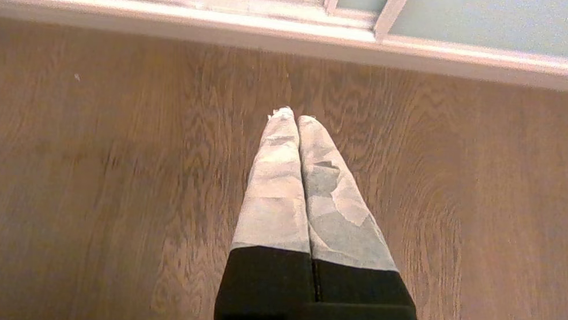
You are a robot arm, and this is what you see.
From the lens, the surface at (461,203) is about 706 mm away.
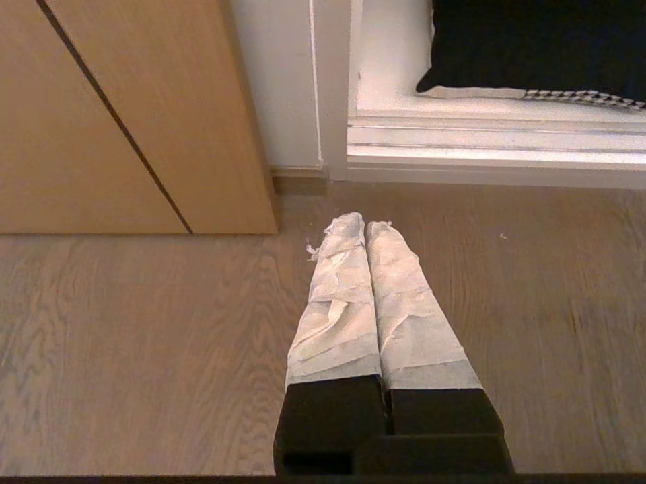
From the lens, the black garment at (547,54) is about 768 mm away.
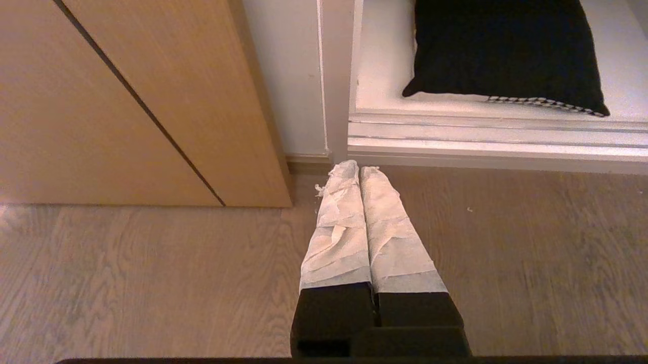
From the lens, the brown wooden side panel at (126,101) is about 419 mm away.
